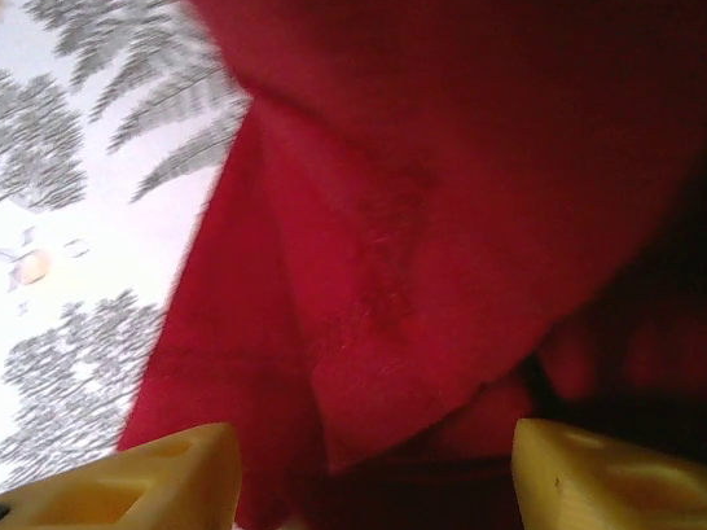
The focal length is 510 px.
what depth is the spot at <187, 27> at 153 millimeters
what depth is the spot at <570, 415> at 102 millimeters
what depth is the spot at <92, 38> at 158 millimeters
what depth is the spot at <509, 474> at 104 millimeters
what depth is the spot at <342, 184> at 113 millimeters
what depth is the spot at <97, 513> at 75 millimeters
